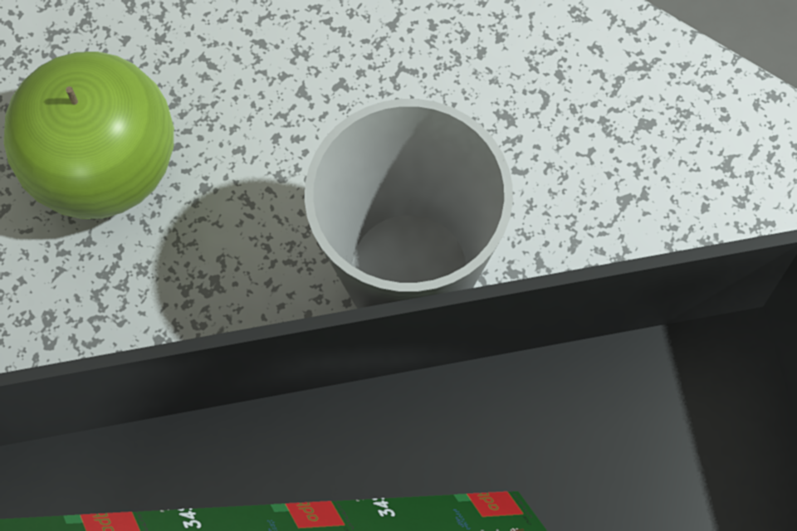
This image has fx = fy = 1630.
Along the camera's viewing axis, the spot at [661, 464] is 61 cm out.
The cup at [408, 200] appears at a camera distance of 63 cm.
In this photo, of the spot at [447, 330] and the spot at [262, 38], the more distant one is the spot at [262, 38].
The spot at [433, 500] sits 55 cm from the camera.
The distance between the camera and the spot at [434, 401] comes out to 62 cm.
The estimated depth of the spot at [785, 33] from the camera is 151 cm.
